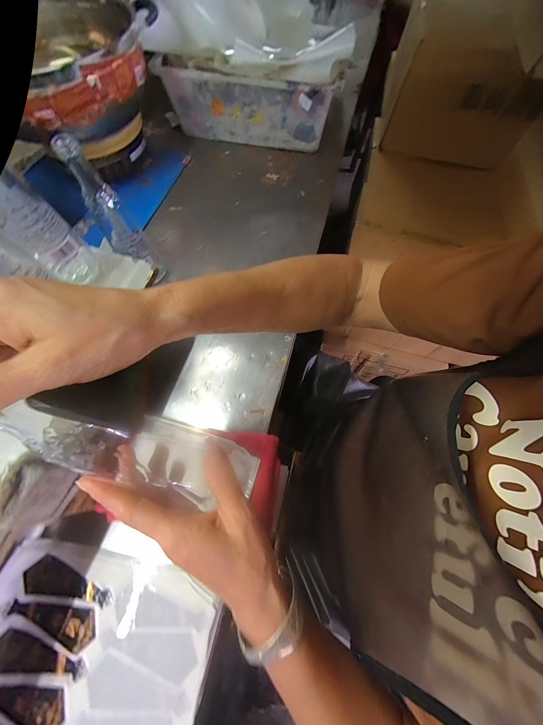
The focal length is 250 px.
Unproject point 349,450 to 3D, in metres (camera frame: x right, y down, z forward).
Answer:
(0.094, 0.105, 0.296)

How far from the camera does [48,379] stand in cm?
12.6

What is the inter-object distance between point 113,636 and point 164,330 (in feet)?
1.187

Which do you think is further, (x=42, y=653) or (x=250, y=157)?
(x=250, y=157)

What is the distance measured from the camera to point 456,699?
0.130 meters

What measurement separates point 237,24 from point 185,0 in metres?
0.158

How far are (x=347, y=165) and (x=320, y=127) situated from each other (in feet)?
4.141

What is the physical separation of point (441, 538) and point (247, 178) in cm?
70.8

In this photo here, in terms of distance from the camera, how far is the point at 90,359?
13.3 cm

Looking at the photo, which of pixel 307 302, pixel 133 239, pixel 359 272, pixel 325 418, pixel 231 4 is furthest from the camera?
pixel 231 4

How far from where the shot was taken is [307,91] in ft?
1.619

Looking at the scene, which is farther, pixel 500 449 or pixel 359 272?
pixel 359 272

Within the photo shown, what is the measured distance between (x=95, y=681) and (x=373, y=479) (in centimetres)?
36.3

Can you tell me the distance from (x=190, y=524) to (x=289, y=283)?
0.198 metres

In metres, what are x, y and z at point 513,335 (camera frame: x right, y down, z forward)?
(0.177, -0.020, 0.180)

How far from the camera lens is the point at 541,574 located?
12.3cm

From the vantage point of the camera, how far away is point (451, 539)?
168mm

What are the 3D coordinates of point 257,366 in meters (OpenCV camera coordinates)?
(-0.023, 0.006, 0.400)

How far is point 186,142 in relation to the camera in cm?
61.5

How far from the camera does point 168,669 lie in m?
0.262

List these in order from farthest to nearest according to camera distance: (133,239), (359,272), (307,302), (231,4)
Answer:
(231,4) > (133,239) > (359,272) > (307,302)

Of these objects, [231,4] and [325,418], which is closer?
[325,418]

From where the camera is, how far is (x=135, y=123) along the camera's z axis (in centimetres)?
52.6
